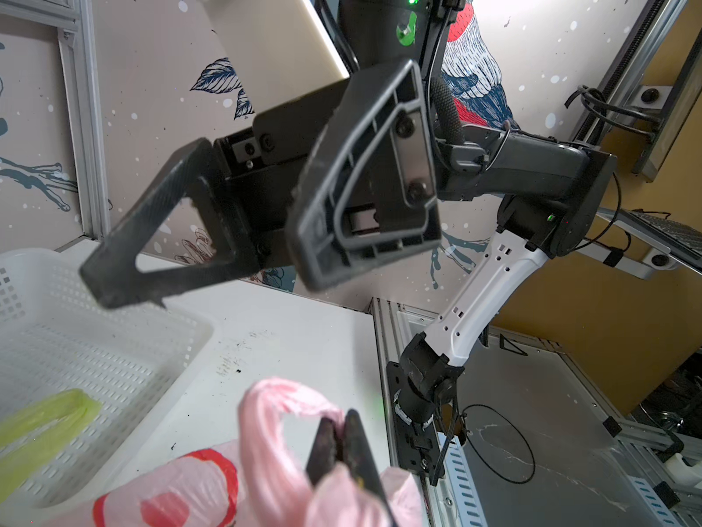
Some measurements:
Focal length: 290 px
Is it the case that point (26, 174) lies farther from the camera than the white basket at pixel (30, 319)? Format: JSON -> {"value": true}
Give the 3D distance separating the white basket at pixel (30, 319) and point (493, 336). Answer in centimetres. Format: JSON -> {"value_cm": 99.4}
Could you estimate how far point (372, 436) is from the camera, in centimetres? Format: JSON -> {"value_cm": 48.5}
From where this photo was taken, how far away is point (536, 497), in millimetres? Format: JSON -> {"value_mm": 491}
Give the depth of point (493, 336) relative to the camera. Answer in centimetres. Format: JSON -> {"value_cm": 84.8}
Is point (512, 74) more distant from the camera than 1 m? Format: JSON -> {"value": false}
